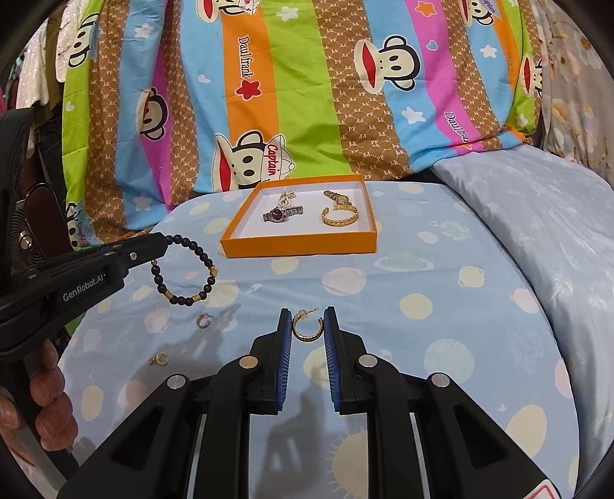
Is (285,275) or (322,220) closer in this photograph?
(285,275)

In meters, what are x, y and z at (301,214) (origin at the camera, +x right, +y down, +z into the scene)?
(-0.011, -0.073, 0.395)

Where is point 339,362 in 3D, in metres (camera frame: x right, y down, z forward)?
(0.011, 0.037, 0.078)

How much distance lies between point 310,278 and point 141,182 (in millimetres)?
620

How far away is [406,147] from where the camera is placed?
0.47 metres

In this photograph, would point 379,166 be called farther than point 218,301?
Yes

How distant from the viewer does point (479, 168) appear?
390 mm

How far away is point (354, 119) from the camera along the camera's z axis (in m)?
0.50

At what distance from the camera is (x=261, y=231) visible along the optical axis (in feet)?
1.21

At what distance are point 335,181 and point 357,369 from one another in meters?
0.42

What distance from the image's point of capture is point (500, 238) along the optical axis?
263mm

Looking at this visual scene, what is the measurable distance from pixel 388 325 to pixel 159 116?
32.54 inches

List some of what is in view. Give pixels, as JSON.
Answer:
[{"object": "gold hoop earring", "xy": [307, 327]}, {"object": "bracelet", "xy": [184, 270]}]

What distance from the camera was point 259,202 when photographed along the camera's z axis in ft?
1.49

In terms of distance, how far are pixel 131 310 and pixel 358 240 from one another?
33.4cm

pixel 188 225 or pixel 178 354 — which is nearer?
pixel 178 354

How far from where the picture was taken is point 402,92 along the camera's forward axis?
49.0 centimetres

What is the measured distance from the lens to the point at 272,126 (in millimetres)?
526
